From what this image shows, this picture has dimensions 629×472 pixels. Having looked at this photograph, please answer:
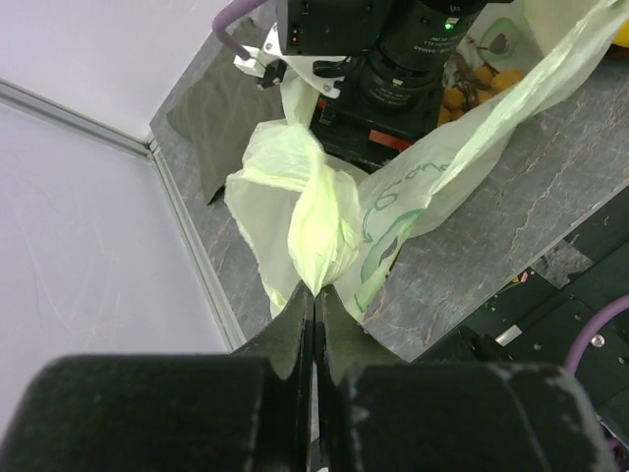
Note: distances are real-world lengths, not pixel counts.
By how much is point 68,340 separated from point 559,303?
50.3 centimetres

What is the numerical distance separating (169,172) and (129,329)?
1.097 ft

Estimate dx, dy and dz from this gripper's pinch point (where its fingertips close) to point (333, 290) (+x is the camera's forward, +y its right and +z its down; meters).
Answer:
(-0.017, 0.006, 0.000)

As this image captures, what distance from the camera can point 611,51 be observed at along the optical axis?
317mm

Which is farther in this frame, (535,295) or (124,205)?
(124,205)

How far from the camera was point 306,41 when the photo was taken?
0.710 feet

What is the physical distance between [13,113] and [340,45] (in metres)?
0.68

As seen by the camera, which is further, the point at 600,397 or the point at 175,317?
the point at 175,317

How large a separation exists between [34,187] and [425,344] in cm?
58.0

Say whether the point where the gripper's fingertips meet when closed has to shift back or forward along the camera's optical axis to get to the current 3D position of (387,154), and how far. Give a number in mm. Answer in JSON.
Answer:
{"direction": "forward", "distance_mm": 172}

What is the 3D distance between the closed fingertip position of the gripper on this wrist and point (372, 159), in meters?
0.20

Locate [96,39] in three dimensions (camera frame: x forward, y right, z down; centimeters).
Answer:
(67.0, -39.3, -34.8)

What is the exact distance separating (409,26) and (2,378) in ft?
1.50

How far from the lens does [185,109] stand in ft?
2.16

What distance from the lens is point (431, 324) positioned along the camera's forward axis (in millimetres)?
379

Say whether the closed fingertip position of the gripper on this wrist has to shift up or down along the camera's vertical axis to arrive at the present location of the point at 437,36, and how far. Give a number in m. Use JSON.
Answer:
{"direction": "up", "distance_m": 0.134}

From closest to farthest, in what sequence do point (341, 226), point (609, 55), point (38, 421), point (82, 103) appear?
point (38, 421), point (341, 226), point (609, 55), point (82, 103)

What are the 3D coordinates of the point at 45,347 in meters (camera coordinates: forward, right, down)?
(0.410, -0.296, 0.119)

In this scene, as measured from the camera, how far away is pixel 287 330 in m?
0.09

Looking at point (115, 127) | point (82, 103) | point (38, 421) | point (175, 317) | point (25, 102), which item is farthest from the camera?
point (115, 127)

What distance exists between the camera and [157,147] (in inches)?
31.40

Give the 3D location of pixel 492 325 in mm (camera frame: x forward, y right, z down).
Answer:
(355, 160, 82)

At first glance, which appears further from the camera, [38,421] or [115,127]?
[115,127]

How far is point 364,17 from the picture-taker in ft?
0.69

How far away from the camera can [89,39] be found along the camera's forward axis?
2.182 ft

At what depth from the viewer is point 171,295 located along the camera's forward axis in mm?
602

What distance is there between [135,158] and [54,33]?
0.25m
